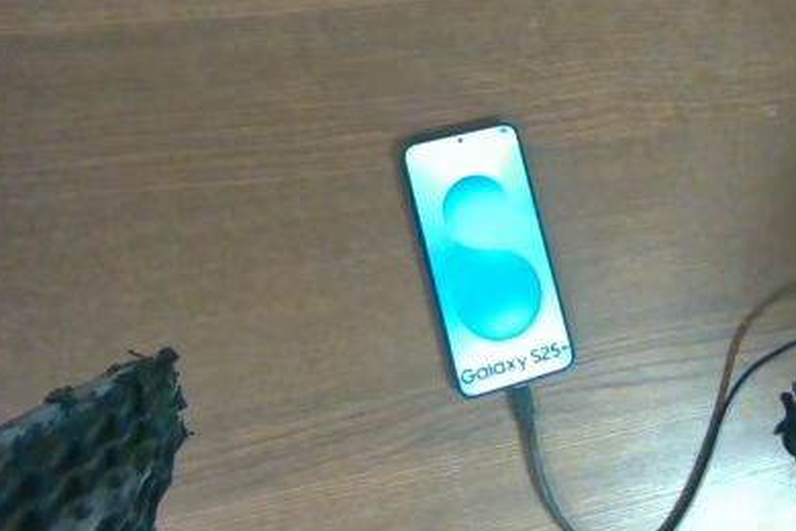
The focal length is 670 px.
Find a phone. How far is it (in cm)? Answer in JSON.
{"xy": [466, 168], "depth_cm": 41.3}
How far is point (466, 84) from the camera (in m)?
0.430
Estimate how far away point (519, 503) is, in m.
0.401
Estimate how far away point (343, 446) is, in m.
0.384
